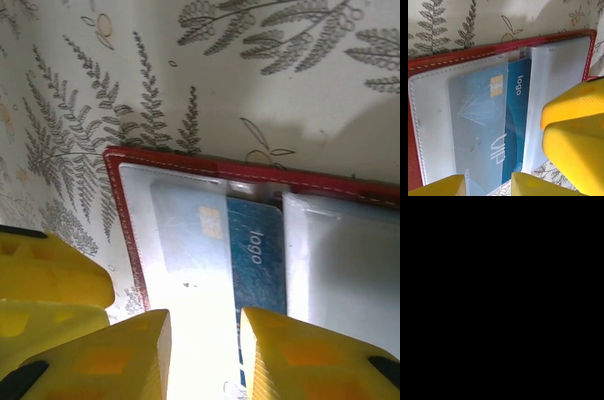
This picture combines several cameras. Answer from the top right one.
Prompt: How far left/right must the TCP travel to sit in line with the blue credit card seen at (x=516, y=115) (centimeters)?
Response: About 1.7 centimeters to the right.

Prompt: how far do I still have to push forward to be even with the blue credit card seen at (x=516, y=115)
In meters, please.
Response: Approximately 0.050 meters.

